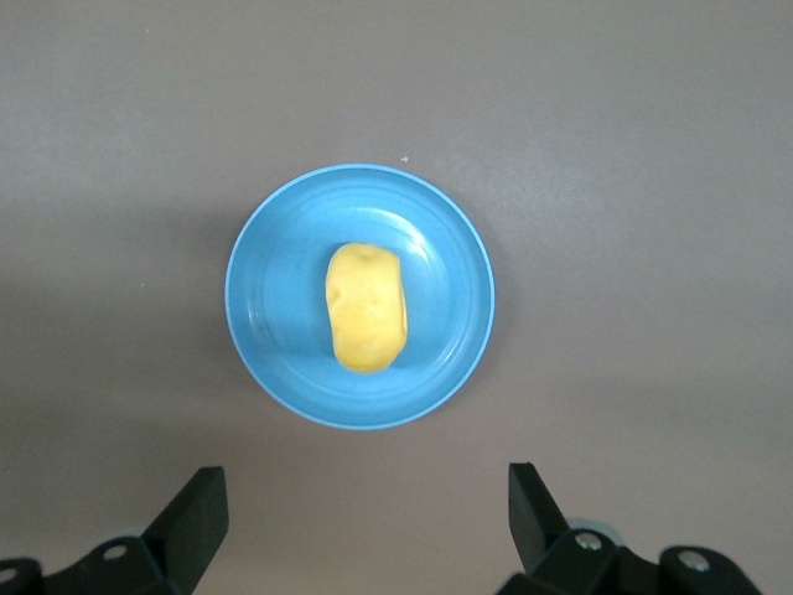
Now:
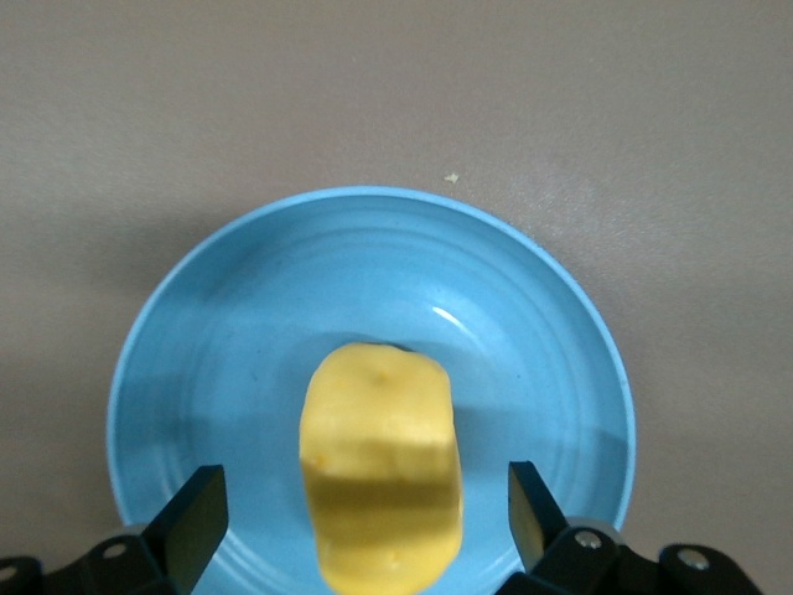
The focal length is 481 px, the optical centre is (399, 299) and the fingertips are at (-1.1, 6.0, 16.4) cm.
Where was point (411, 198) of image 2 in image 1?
[381, 170]
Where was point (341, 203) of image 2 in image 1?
[343, 173]
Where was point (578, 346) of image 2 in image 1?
[469, 249]
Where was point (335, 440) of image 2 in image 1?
[343, 284]
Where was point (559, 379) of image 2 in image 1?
[459, 264]
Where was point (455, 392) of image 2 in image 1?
[405, 271]
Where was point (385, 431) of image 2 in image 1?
[367, 280]
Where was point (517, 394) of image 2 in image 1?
[437, 271]
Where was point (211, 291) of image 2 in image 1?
[275, 221]
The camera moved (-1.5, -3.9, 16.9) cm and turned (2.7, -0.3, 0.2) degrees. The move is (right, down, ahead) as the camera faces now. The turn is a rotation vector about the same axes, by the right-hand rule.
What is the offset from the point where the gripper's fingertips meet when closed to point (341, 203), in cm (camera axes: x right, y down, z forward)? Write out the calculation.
Same point in image 1: (343, 173)
Lens distortion: small
Corrected for the turn = (343, 173) rotated by (-2.7, 0.3, -0.2) degrees = (346, 197)
Disparity in y = 197 - 203 = -6 px, too small to triangulate
Depth by eye ≈ 17.2 cm
Right of the camera = (x - centre x) * depth / focal length = (341 - 399) * 17.2 / 481 = -2.1 cm
Down from the camera = (y - centre y) * depth / focal length = (203 - 299) * 17.2 / 481 = -3.4 cm
Offset = (right, down, depth) - fingertips = (-2.1, -3.4, 17.2) - (-1.1, 6.0, 16.4) = (-1.0, -9.4, 0.8) cm
Between the fingers? no
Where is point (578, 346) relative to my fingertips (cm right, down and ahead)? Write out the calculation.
Same point in image 1: (469, 249)
Lens distortion: small
Corrected for the turn = (469, 249) rotated by (-2.7, 0.3, -0.2) degrees = (471, 272)
Disparity in x = 471 - 578 = -107 px
Pixels from centre = 471 - 399 = 72 px
Depth = (focal length * move right - pixels from centre * move ahead) / disparity = (481 * (-1.5) - 72 * 16.9) / (-107) = (-721.5 - 1216.8) / (-107) = -1938.3 / (-107) = 18.1 cm
Right of the camera = (x - centre x) * depth / focal length = (578 - 399) * 18.1 / 481 = 6.7 cm
Down from the camera = (y - centre y) * depth / focal length = (346 - 299) * 18.1 / 481 = 1.8 cm
Offset = (right, down, depth) - fingertips = (6.7, 1.8, 18.1) - (-1.1, 6.0, 16.4) = (7.8, -4.2, 1.7) cm
Between the fingers? no
